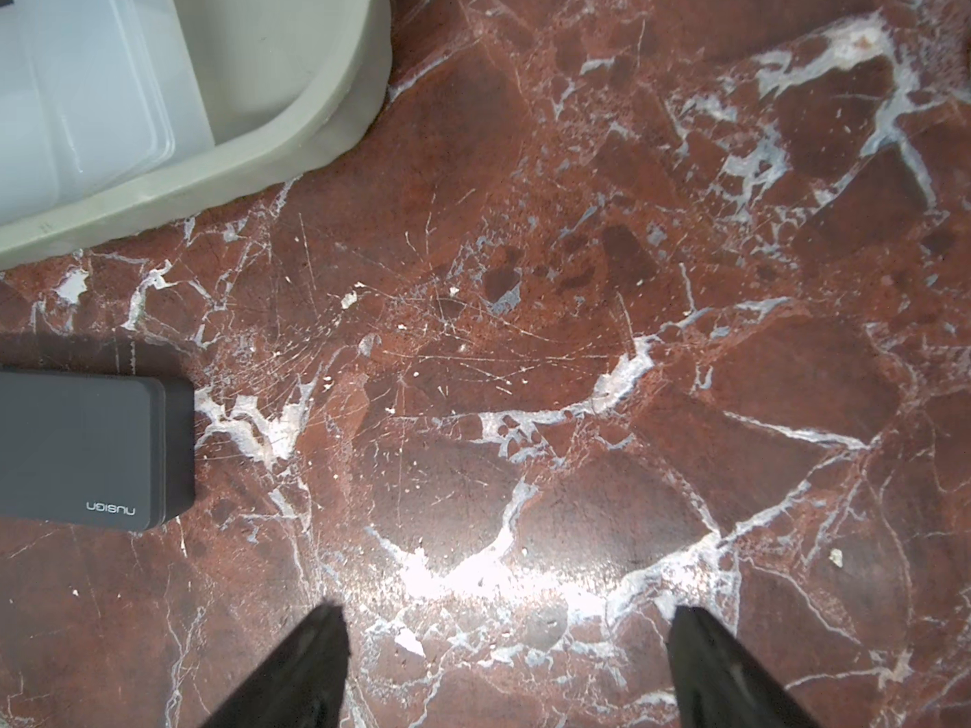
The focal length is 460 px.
Q1. how much left or right till im lined up with the black pencil case at (20, 445)
(A) left by 24 cm
(B) right by 24 cm
A1. (A)

Q2. Tell me how much farther the gripper must advance to line up with the black pencil case at (20, 445).
(A) 12 cm
(B) 17 cm
A2. (A)

